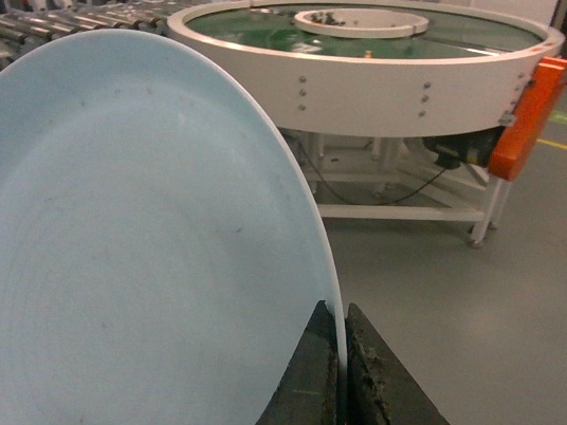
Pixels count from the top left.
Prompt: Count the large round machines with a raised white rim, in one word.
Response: One

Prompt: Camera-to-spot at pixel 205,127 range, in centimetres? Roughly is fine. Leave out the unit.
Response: 13

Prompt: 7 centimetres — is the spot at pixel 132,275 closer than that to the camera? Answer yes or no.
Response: No.

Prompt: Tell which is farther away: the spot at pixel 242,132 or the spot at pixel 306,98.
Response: spot at pixel 306,98

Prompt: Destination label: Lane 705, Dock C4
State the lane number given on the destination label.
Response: The lane number is 705.

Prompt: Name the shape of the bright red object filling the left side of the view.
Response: It's pale blue, and oval

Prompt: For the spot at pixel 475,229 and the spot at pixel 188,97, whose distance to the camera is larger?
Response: spot at pixel 475,229

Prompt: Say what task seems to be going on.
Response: Handling an item near a conveyor

